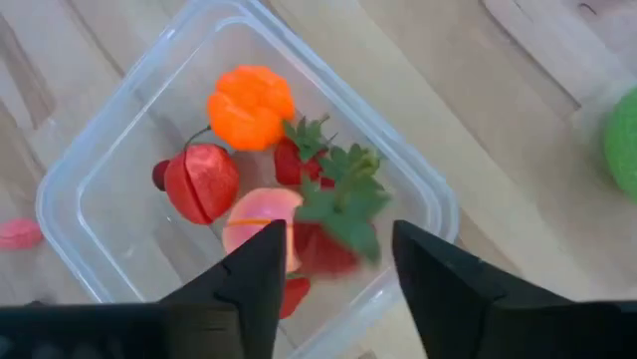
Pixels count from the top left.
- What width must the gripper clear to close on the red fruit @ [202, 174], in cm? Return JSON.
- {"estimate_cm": 4.4}
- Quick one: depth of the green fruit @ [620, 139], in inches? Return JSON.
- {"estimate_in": 6.2}
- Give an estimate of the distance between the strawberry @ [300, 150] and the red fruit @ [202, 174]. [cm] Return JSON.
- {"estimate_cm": 5.9}
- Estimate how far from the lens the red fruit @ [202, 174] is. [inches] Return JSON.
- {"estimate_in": 7.5}
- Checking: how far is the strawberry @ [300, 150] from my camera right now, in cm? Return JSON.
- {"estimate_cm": 19.0}
